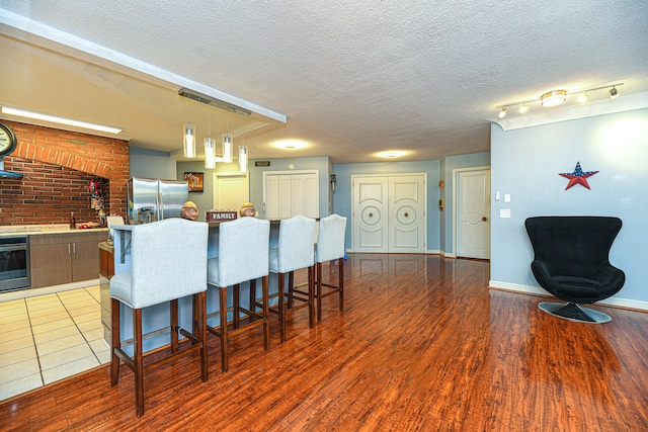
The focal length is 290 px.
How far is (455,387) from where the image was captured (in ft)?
6.17

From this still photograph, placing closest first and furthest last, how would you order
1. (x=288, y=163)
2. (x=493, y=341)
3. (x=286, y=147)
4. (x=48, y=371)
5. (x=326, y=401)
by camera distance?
(x=326, y=401) → (x=48, y=371) → (x=493, y=341) → (x=286, y=147) → (x=288, y=163)

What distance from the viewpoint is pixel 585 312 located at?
125 inches

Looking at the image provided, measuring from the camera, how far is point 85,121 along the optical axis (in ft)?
12.9

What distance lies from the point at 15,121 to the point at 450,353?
5.78m

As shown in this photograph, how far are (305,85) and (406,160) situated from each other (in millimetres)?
4907

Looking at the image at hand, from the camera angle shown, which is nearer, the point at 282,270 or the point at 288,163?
the point at 282,270

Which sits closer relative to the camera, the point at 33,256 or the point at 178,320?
the point at 178,320

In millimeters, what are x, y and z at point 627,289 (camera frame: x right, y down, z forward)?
(3436, 838, 3340)

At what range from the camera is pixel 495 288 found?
13.4 feet

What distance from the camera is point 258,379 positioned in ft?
6.53

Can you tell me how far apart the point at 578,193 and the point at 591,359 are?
2177mm

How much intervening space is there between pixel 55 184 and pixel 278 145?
11.6ft

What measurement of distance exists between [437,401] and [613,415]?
3.04 feet

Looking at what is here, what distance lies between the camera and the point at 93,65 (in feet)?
7.93

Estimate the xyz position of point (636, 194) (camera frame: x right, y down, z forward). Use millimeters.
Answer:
(3457, -235, 3262)

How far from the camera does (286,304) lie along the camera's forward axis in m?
3.36

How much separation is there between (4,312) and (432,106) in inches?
213

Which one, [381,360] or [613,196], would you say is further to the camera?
[613,196]

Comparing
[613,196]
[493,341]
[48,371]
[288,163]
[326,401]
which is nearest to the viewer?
[326,401]

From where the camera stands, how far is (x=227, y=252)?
2113mm

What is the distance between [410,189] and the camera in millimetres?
7367

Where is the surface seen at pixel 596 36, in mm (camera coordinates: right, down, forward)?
(1911, -1255, 2064)
